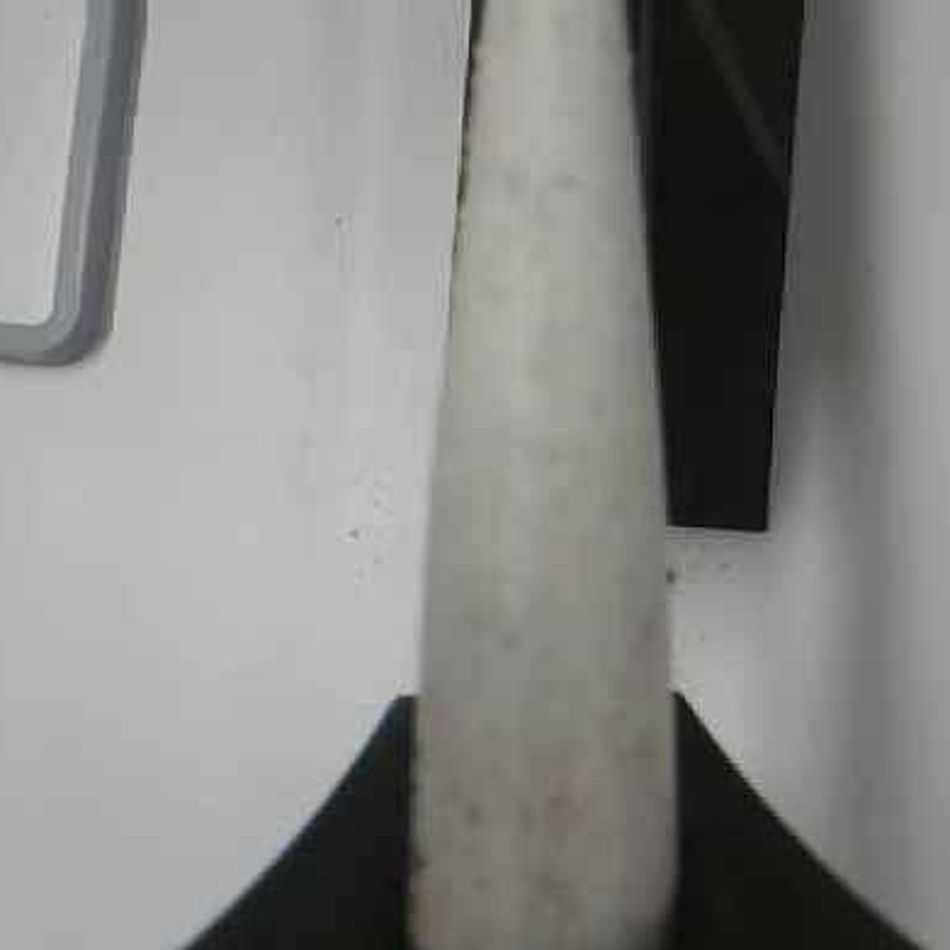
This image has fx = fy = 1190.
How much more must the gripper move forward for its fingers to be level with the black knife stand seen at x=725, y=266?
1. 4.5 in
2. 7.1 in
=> 2
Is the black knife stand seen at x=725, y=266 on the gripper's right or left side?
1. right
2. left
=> 1
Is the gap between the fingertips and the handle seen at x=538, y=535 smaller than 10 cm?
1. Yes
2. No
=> 1
